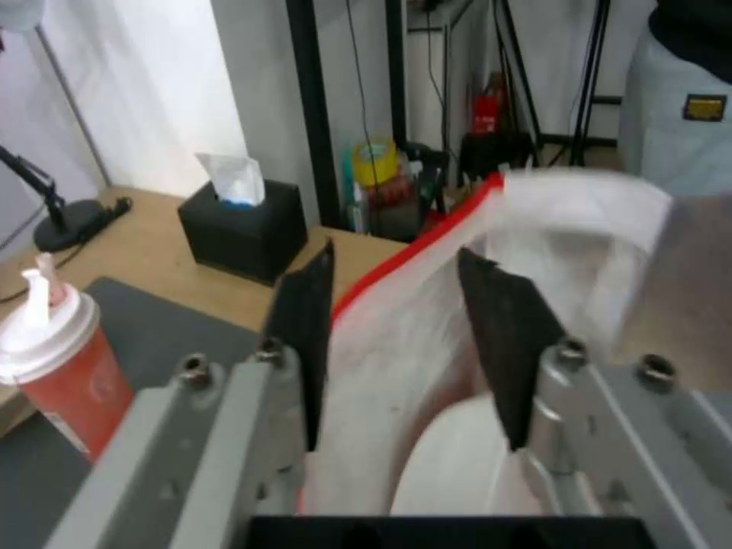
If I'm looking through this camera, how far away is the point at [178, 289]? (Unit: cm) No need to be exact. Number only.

69

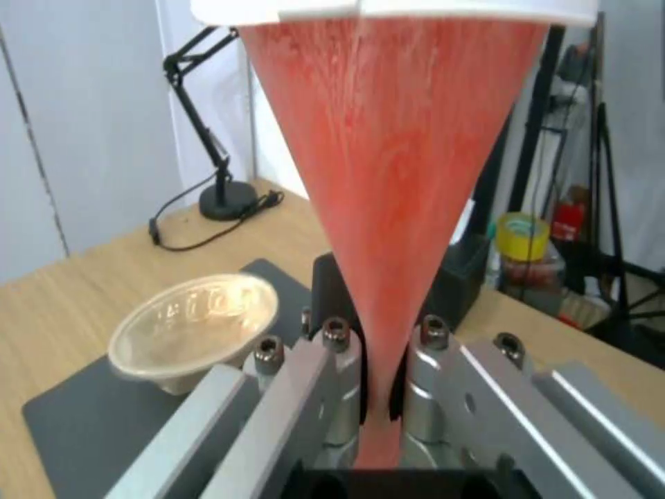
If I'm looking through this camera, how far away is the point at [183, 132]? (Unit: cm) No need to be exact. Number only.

116

